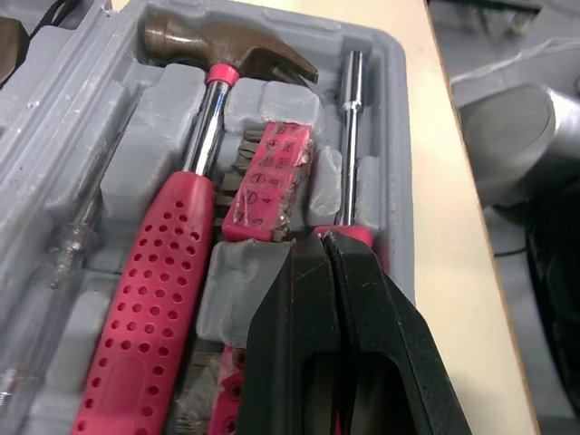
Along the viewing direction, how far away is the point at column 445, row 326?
around 0.118 m

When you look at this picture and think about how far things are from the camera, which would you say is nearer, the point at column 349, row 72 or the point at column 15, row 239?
the point at column 15, row 239

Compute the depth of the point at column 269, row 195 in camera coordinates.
around 0.112 m

